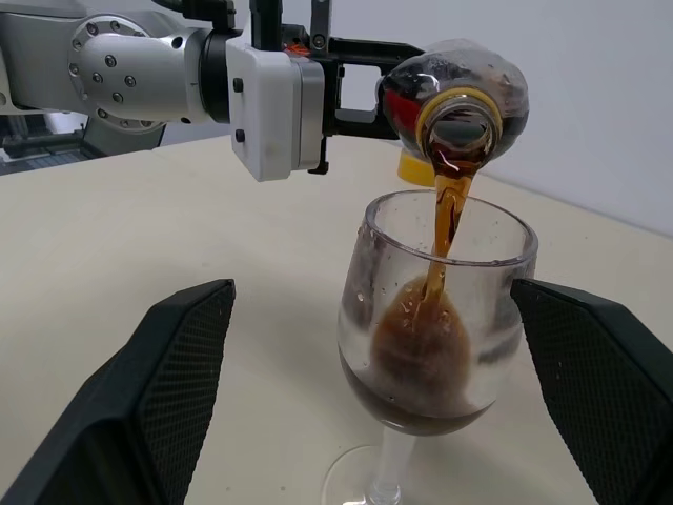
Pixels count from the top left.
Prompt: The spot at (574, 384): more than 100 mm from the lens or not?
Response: nope

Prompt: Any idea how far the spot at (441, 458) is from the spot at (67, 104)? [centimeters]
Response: 28.5 cm

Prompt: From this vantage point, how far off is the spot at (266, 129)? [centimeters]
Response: 17.3 cm

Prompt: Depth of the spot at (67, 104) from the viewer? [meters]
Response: 0.217 m

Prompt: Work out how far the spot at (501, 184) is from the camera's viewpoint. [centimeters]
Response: 63.5 cm

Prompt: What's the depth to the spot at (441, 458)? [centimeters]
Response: 24.0 cm

